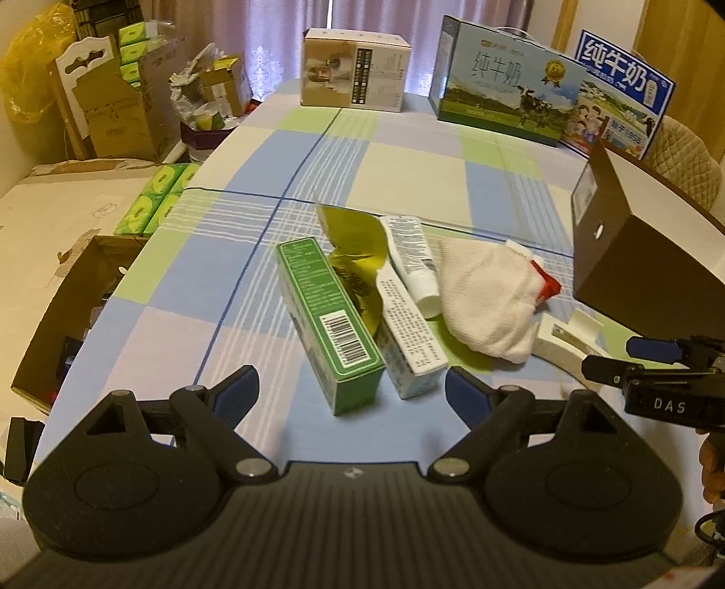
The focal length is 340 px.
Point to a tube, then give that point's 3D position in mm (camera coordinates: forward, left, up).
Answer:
(414, 262), at (296, -53, 23)

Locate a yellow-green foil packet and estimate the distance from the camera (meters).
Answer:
(355,253), 0.207 meters

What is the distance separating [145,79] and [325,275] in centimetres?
102.6

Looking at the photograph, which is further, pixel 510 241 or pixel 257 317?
pixel 510 241

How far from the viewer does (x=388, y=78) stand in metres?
0.51

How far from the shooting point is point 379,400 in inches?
9.11

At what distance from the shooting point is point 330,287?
0.22 metres

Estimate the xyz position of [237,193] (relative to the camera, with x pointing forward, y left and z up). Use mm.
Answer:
(369, 137, 112)

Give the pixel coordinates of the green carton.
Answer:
(329, 313)

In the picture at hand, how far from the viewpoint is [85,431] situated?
0.197 feet

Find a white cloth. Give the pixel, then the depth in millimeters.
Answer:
(487,299), 234 millimeters

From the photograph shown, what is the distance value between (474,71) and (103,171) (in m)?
1.13

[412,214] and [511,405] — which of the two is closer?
[511,405]

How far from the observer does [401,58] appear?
0.48 meters

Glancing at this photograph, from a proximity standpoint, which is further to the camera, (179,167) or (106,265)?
(179,167)

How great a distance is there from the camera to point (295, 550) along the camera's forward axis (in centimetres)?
4.0

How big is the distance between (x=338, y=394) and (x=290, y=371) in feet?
0.20

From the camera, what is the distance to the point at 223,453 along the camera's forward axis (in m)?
0.06

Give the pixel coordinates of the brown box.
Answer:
(635, 267)

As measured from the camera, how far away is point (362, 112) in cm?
54.7

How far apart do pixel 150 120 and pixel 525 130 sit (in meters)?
1.06

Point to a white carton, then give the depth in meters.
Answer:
(410, 330), 0.225 meters

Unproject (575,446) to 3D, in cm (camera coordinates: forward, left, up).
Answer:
(5.8, -5.0, -3.5)
